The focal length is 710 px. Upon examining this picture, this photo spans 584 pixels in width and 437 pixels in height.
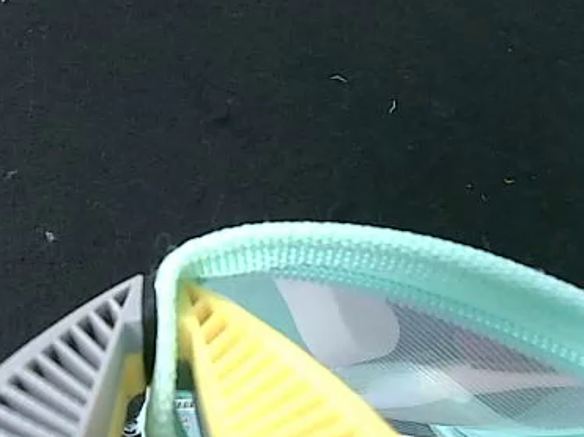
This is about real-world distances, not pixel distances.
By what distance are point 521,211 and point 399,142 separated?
58mm

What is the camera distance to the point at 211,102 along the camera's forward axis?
0.330 meters

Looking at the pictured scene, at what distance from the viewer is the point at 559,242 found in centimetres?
30.8

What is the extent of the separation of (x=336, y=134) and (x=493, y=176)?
0.069 meters

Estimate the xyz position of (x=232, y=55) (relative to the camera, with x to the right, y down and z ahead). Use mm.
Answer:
(-28, -78, 338)

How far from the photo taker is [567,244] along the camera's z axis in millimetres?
308

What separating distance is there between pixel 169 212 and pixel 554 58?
0.189 metres

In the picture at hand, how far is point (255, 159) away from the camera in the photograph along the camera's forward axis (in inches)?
12.62

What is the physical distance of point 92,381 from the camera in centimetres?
10.3

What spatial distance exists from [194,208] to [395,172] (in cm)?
8.9

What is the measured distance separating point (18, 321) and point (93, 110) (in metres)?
0.102

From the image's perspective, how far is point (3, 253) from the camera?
0.989 ft

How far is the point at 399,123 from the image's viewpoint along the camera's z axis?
1.081 feet

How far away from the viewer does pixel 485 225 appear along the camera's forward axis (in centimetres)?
31.0

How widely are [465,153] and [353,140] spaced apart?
1.88 inches

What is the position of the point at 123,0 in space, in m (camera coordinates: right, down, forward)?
(-0.082, -0.107, 0.340)

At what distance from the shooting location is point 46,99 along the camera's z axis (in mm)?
323

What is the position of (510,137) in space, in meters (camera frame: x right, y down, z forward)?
(0.095, -0.036, 0.328)
